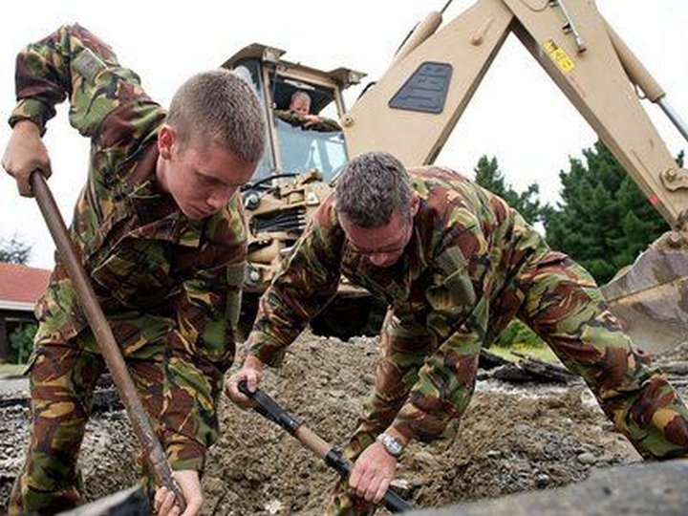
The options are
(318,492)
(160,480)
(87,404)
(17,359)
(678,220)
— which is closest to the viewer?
(160,480)

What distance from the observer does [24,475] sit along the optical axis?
3051 millimetres

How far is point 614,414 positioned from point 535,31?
5.55 m

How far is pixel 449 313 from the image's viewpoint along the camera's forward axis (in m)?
3.07

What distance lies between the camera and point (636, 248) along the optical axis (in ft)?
80.7

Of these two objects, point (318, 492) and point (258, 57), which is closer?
point (318, 492)

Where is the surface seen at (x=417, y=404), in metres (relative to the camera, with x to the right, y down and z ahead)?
(0.26, 0.53, 3.06)

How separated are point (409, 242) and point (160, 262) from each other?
2.95ft

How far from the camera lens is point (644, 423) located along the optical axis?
136 inches

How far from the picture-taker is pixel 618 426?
3.53 m

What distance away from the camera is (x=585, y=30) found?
26.9 ft

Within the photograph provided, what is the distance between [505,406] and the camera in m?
5.72

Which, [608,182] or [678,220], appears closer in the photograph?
[678,220]

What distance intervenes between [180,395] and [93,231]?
72 cm

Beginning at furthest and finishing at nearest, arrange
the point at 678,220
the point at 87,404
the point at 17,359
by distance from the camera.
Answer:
the point at 17,359 > the point at 678,220 > the point at 87,404

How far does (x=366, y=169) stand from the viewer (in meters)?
2.96

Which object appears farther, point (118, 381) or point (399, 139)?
point (399, 139)

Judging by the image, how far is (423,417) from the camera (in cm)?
305

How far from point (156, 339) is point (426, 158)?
5195 mm

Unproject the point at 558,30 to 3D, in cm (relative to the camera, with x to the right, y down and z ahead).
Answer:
(208, -221, 823)

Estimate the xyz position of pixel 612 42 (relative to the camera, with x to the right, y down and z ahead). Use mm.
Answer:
(2581, -2067, 8164)

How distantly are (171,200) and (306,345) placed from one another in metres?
4.83

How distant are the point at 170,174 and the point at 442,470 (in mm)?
2728
